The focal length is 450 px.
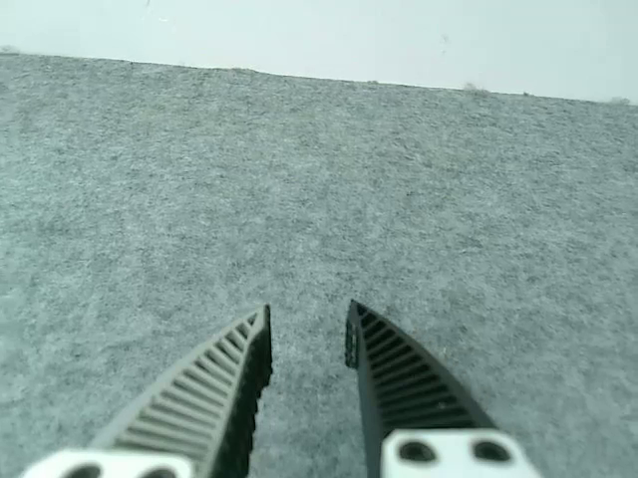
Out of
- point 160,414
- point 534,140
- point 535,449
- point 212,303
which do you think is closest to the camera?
point 160,414

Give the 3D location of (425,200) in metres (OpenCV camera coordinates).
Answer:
(0.066, -0.024, 0.276)

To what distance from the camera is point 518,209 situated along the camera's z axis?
0.28m

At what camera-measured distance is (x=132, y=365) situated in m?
0.19

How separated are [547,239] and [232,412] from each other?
22.9 centimetres

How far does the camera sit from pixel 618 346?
213mm

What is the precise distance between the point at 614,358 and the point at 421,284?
0.304ft

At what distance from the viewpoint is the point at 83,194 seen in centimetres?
26.3

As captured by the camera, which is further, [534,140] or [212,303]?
[534,140]

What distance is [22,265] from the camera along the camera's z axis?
22.6 cm

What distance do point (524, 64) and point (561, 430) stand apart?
0.930 feet

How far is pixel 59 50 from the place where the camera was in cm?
37.3

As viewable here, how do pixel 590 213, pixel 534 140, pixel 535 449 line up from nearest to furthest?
pixel 535 449
pixel 590 213
pixel 534 140

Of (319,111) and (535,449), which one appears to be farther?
(319,111)

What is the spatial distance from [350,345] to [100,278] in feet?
0.53

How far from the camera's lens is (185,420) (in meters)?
0.09

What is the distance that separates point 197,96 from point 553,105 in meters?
0.28

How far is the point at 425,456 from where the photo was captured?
0.07m

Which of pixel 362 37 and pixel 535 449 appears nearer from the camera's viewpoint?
pixel 535 449

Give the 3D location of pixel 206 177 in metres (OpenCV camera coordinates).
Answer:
(-0.068, -0.038, 0.278)

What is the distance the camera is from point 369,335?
106 millimetres

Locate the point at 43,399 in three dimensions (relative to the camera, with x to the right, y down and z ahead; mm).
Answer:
(-110, 64, 181)

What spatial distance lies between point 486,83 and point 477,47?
0.03m
